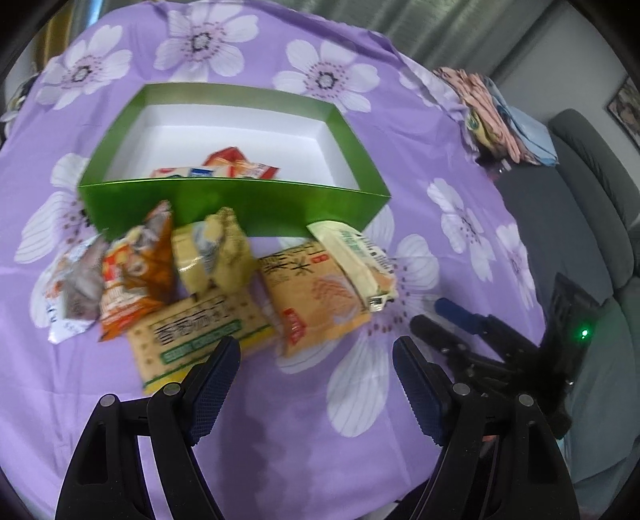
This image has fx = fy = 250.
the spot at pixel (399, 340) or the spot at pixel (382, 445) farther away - the spot at pixel (382, 445)
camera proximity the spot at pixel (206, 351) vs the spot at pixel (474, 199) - the spot at pixel (206, 351)
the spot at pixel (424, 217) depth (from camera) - 36 centimeters
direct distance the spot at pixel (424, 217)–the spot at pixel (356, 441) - 33 centimeters
